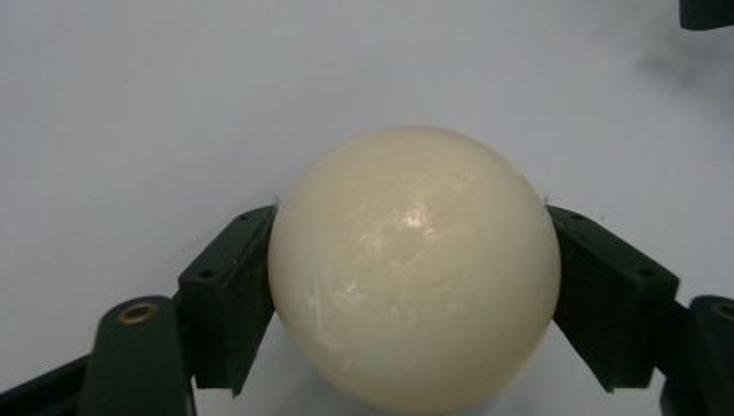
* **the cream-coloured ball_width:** 6.0cm
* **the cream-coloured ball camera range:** 6.9cm
